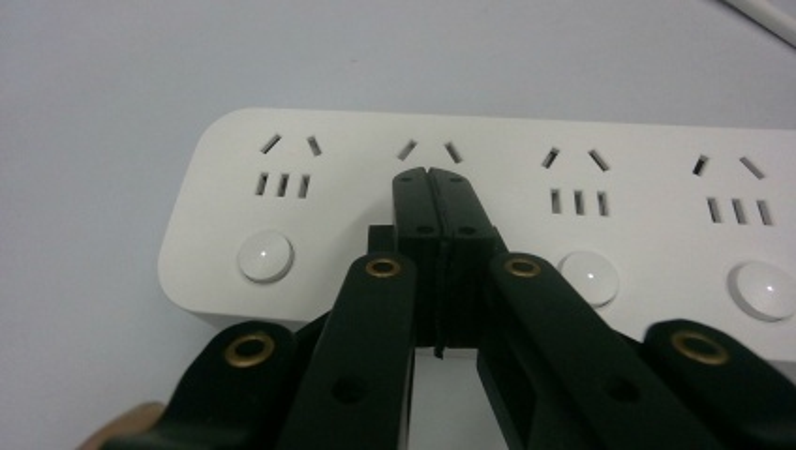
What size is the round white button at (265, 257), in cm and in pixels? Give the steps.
Real size ≈ 1.4 cm
Edges: (245, 277), (284, 239)
Size in pixels = √((284 − 245)² + (277 − 239)²) = 54 px
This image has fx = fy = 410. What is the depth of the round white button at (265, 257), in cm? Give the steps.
Distance = focal length × real size / size in pixels = 410 × 1.4 / 54 = 10.6 cm
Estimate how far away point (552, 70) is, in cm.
17.4
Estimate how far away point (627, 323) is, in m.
0.097
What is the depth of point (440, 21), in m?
0.190
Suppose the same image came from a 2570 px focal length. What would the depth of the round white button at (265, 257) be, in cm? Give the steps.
Distance = focal length × real size / size in pixels = 2570 × 1.4 / 54 = 66.6 cm
